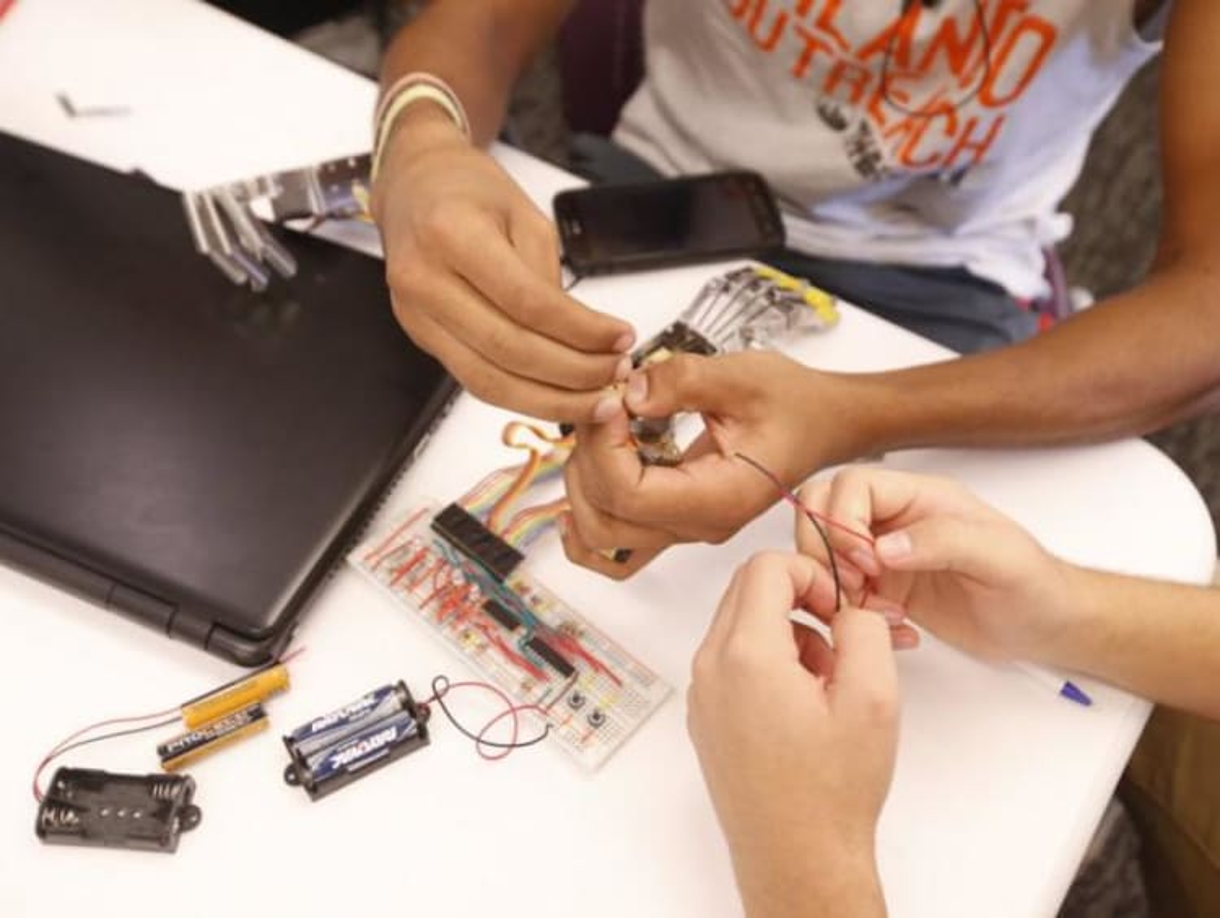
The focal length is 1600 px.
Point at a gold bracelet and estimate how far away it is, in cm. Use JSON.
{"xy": [409, 98], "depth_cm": 92.3}
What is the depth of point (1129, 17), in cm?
96.1
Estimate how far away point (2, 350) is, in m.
0.828
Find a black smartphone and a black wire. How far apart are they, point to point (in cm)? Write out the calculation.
Black smartphone: at (667, 222), depth: about 95.2 cm
Black wire: at (807, 516), depth: about 77.0 cm
Difference in the image plane: about 17.9 cm
Depth difference = 95.2 - 77.0 = 18.2 cm
Distance = sqrt(difference in the image plane^2 + depth difference^2) = sqrt(17.9^2 + 18.2^2) = 25.5 cm
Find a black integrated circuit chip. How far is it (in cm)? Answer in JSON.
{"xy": [477, 541], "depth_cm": 80.7}
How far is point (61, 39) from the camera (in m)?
1.032
